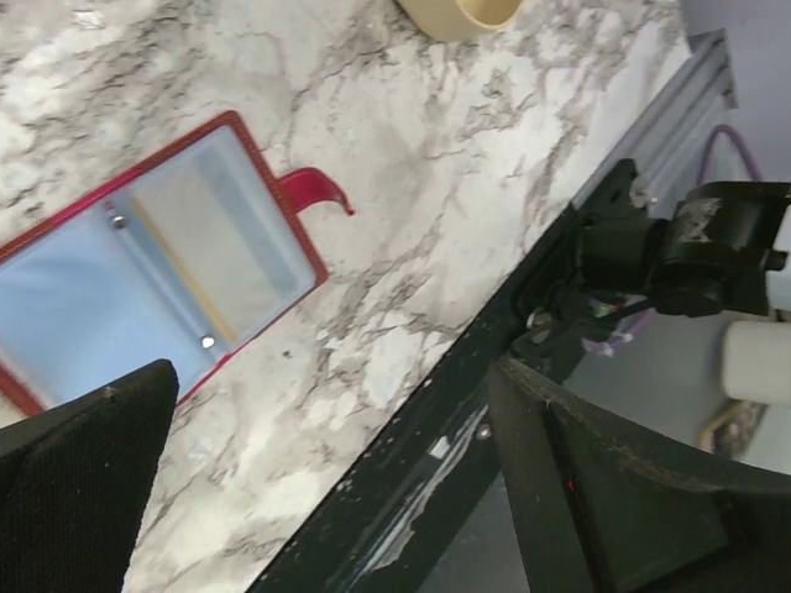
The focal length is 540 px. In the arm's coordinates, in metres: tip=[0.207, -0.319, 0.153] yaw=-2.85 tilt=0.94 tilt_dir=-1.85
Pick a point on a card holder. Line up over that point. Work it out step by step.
Card holder: at (164, 268)
Going straight down, the gripper lands at: (175, 313)
Error right in the image ≈ -0.004 m
Error up in the image ≈ 0.021 m
Image right, in the arm's axes = (cos(yaw), sin(yaw)) = (cos(-2.85), sin(-2.85)) = (-0.958, -0.287)
Image up, in the arm's axes = (-sin(yaw), cos(yaw)) = (0.287, -0.958)
Move = error right × image right + error up × image up = -0.004 × (-0.958, -0.287) + 0.021 × (0.287, -0.958) = (0.010, -0.019) m
Goal = tip + move = (0.207, -0.319) + (0.010, -0.019) = (0.217, -0.338) m
Distance to move = √(0.010² + (-0.019)²) = 0.021 m
Lined up to begin with (within 0.02 m)? 0.021 ≥ 0.02, so no
